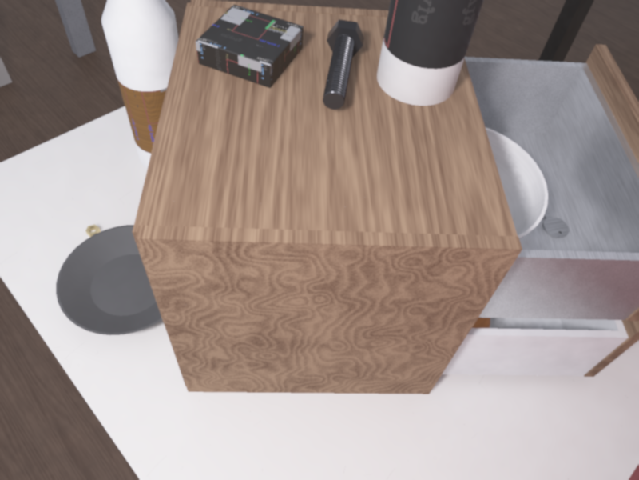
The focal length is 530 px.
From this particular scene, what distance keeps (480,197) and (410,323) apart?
13.7 cm

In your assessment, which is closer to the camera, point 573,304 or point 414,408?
point 573,304

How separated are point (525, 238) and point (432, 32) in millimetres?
266

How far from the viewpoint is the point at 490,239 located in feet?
1.338

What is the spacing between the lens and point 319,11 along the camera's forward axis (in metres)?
0.580

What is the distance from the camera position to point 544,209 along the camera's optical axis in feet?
1.756

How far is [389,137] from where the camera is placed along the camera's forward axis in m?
0.469

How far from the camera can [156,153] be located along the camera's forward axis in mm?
437

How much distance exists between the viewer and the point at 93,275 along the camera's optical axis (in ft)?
2.311

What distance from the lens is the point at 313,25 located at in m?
0.564

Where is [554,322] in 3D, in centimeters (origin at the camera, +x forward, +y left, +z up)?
(69.9, -30.7, -10.8)

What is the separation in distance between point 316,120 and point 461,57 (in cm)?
13.8

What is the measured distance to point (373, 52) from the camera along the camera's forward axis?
543 mm

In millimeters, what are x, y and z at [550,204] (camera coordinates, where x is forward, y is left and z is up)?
(627, -271, 42)

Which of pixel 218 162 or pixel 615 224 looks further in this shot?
pixel 615 224

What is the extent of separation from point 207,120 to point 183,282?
5.61 inches

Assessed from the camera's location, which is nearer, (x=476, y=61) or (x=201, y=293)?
(x=201, y=293)

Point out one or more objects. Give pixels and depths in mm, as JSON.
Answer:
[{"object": "box", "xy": [250, 46], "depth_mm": 491}, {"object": "plate", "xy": [107, 285], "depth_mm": 698}, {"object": "key", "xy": [554, 226], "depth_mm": 603}, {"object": "bolt", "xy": [343, 50], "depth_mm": 497}]
